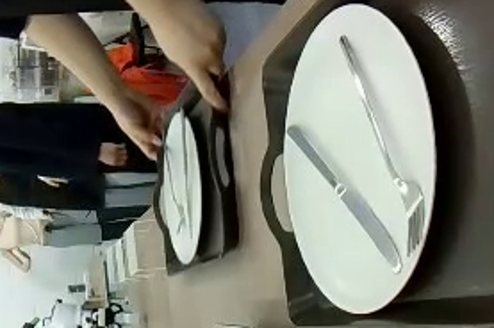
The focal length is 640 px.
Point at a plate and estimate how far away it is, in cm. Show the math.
Position in the image: (343, 259)
Opposite edges: (360, 6), (360, 312)
Span in pixels = 312 - 6 = 306 px
Actual span ~ 25.4 cm
Depth = focal length * actual span / span in pixels = 640 * 25.4 / 306 = 53.1 cm
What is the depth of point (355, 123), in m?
0.538
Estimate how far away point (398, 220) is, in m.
0.486
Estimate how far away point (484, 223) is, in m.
0.406
